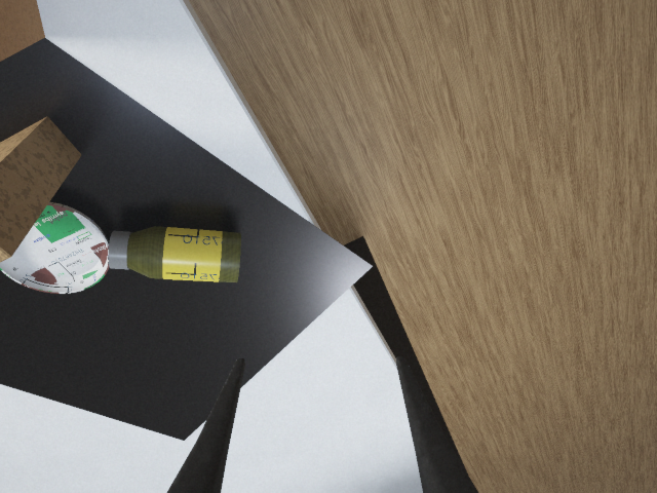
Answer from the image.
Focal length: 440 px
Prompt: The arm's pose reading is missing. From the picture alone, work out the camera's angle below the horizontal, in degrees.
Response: 54

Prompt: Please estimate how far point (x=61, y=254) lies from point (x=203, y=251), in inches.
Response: 4.8

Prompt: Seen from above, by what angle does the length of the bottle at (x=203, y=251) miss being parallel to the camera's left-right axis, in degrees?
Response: 12

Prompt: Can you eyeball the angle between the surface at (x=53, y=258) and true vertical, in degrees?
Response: 90

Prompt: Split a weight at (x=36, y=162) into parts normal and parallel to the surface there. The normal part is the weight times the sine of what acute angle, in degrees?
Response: 0

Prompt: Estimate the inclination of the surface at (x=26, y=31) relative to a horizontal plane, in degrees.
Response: 90

